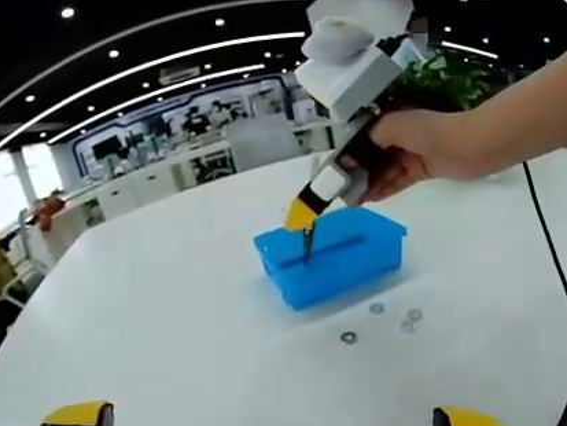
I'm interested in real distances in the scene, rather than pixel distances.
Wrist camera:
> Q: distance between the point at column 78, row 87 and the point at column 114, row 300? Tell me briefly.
I'd say 197.3 in.
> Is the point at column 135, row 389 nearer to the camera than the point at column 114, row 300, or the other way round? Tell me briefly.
The point at column 135, row 389.
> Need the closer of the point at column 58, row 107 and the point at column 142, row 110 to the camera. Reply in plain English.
The point at column 58, row 107, by the look of it.
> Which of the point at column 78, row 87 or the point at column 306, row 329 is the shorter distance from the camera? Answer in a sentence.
The point at column 306, row 329 is closer to the camera.
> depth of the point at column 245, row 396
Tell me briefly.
Estimated at 8.4 in.
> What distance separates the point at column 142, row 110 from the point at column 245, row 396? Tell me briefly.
~227.1 in
